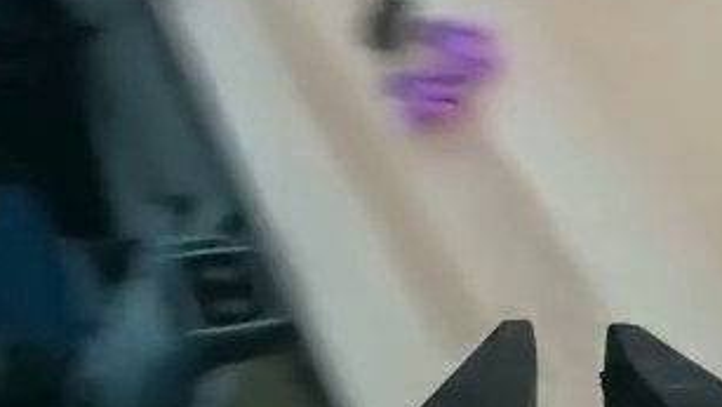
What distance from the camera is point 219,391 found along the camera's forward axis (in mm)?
350

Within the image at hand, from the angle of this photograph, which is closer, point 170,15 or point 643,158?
point 643,158

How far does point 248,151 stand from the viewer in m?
0.401

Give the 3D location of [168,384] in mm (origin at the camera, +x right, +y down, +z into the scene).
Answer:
(-82, 80, 356)

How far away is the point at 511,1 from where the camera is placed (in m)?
0.254

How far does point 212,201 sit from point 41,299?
5.366 feet

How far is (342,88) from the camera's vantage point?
33.4 cm

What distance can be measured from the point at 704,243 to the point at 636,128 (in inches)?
1.57

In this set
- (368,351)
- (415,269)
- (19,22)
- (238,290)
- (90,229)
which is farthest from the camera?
(90,229)

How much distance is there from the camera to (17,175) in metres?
2.598

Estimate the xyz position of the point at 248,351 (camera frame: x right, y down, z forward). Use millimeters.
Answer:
(-46, 64, 340)

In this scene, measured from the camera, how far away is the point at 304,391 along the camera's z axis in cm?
35.2

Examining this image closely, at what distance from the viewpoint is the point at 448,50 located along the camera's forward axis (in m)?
0.272

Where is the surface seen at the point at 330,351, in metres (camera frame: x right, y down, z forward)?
(-0.012, 0.065, 0.343)

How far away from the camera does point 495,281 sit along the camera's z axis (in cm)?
26.0

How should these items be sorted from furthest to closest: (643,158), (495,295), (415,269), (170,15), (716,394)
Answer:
(170,15), (415,269), (495,295), (643,158), (716,394)

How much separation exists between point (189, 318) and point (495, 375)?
0.870 ft

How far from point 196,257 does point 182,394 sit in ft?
0.197

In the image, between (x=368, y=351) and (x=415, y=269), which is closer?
(x=415, y=269)

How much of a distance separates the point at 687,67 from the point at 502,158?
75 mm

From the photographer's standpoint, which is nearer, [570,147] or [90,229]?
[570,147]

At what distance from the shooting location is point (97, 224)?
271.0 centimetres

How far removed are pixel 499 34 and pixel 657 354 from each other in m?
0.186
